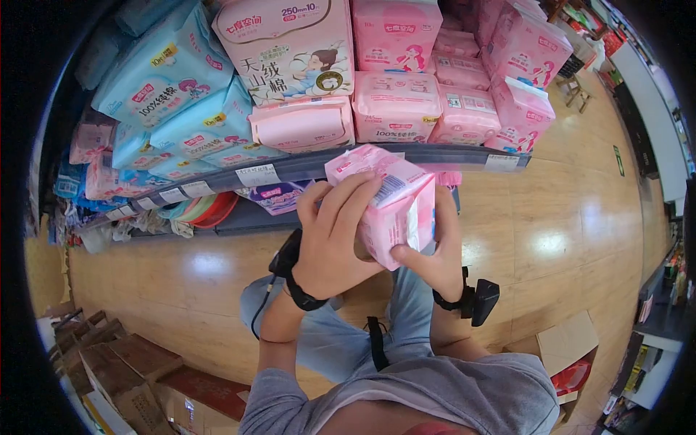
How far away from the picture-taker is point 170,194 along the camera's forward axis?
1.043 ft

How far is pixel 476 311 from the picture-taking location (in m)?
0.238

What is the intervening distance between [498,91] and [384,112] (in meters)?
0.159

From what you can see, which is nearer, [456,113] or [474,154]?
[456,113]

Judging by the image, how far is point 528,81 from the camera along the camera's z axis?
180 millimetres

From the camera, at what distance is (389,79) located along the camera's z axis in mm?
215

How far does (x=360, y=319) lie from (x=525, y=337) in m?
0.820

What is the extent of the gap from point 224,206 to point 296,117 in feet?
2.025

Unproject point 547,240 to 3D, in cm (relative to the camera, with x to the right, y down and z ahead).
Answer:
(89.8, 5.6, 80.3)

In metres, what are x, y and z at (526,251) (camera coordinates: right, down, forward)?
(0.741, 0.101, 0.800)

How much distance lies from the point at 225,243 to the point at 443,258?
0.944 meters

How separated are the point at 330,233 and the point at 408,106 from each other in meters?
0.161

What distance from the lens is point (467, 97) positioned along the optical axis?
217 millimetres

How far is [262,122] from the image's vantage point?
0.595 feet

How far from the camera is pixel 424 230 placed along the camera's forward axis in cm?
21.2

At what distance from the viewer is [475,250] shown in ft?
2.694

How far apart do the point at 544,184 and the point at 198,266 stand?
1.806 meters

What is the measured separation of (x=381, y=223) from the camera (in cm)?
17.5

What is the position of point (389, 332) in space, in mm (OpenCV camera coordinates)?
(72, 278, 547)
